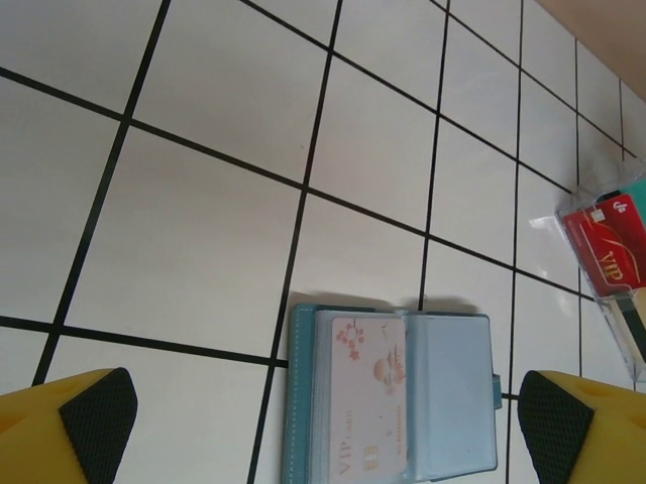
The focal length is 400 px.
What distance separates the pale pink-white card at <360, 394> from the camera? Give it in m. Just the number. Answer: 0.218
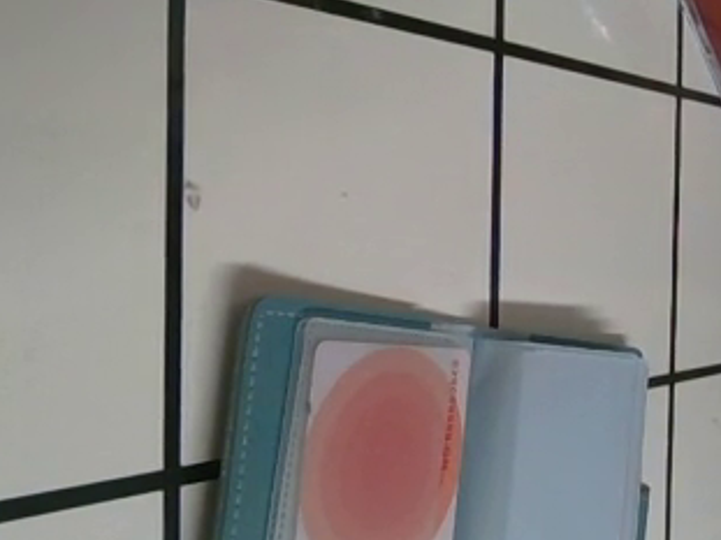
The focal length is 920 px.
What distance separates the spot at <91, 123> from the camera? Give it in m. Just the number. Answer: 0.168
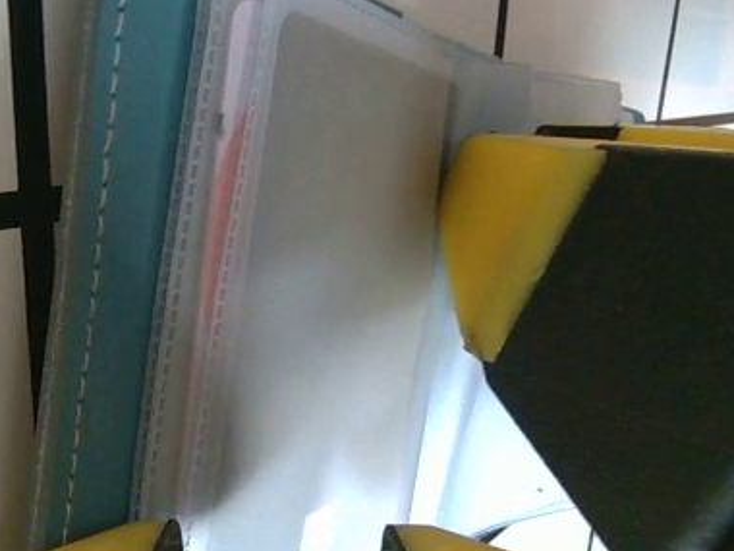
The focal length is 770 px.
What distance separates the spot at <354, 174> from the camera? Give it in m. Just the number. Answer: 0.109
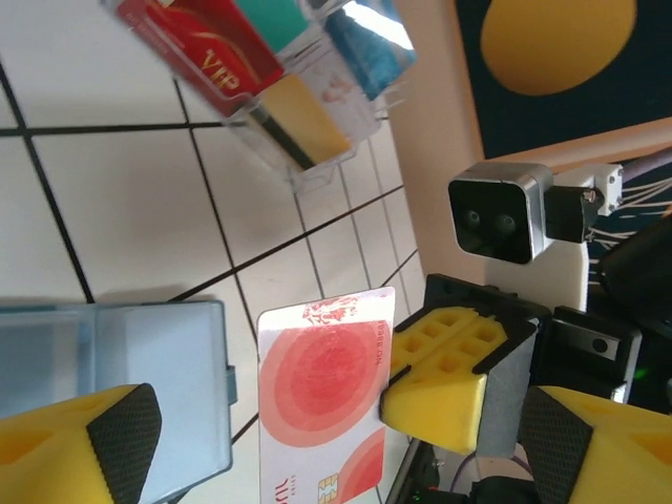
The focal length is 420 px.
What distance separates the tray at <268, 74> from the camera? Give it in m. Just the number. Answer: 0.280
